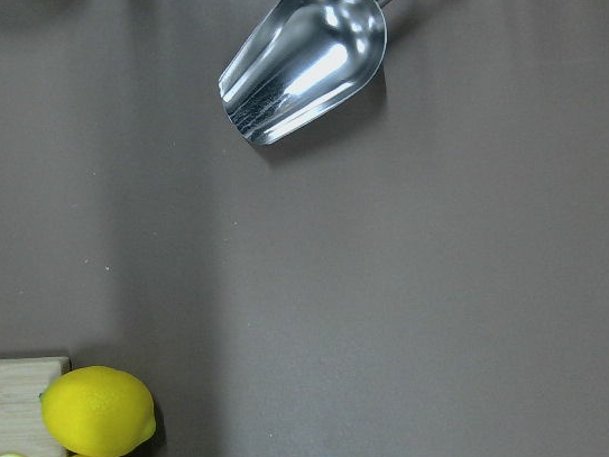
Operator: Please give distance of the spot at pixel (x=440, y=18) from the spot at pixel (x=279, y=175). I need it in inches.
Robot: 7.5 inches
Operator: For this image, determine the depth of the spot at pixel (x=440, y=18). I need it in inches.
Robot: 17.3 inches
Operator: The spot at pixel (x=279, y=175) is how far from the camera? I need it in inches.
Robot: 17.4 inches
Operator: the depth at the spot at pixel (x=599, y=42)? I need it in inches.
Robot: 17.2 inches
Operator: What's the as-the-crow-flies distance from the spot at pixel (x=366, y=302) to the spot at pixel (x=599, y=42)? I need it in inches.
Robot: 11.4 inches
